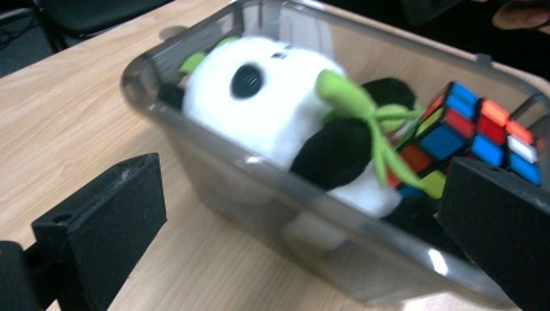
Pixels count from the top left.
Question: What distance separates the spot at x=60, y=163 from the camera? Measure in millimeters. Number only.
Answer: 277

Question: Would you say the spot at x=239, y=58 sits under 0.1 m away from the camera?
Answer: no

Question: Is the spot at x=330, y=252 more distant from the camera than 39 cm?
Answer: no

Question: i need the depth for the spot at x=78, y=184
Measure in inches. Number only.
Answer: 10.4

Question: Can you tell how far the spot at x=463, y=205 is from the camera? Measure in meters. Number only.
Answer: 0.080

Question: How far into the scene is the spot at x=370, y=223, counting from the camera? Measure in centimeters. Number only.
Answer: 11.3

